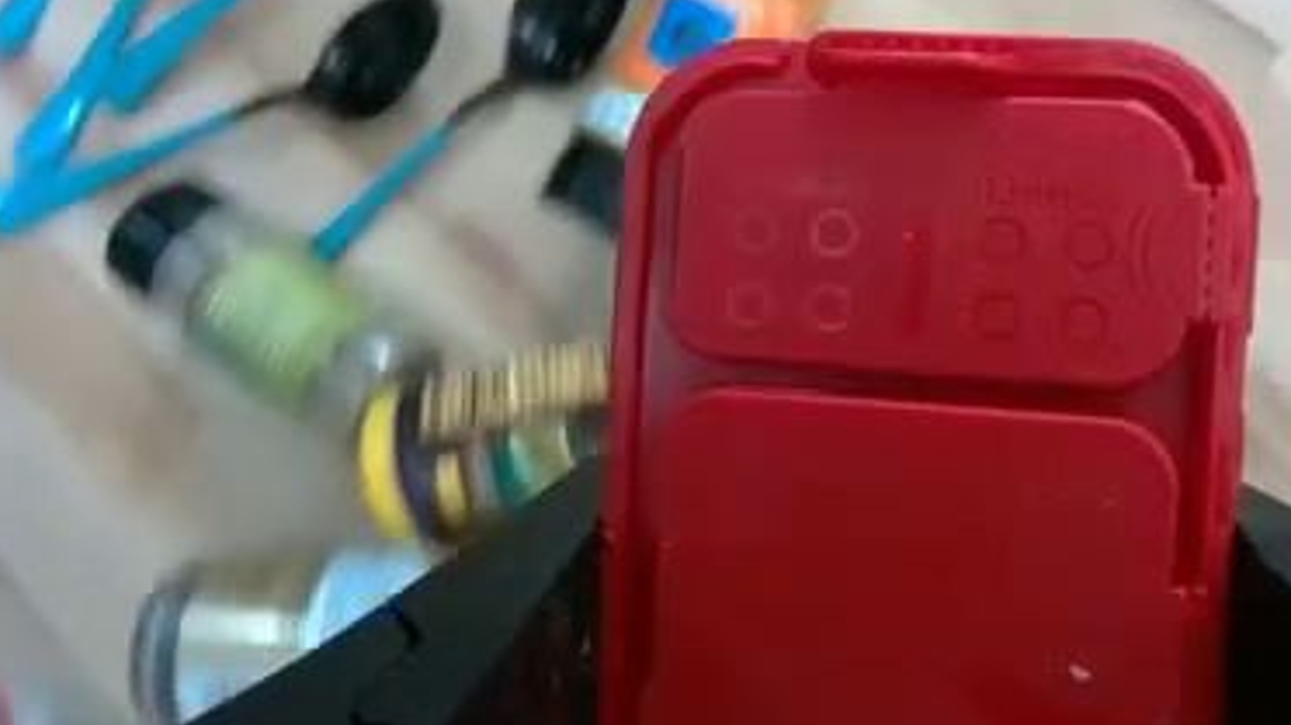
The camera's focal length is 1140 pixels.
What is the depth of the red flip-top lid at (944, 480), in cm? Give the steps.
True size: about 4.6 cm
Edge pixels: (609, 457), (1232, 501)
Apparent size = sqrt((1232 - 609)^2 + (501 - 457)^2) = 625 px
Depth = focal length * true size / apparent size = 1140 * 4.6 / 625 = 8.4 cm
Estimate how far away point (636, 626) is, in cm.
8.8
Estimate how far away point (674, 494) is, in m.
0.085
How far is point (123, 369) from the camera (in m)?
0.399
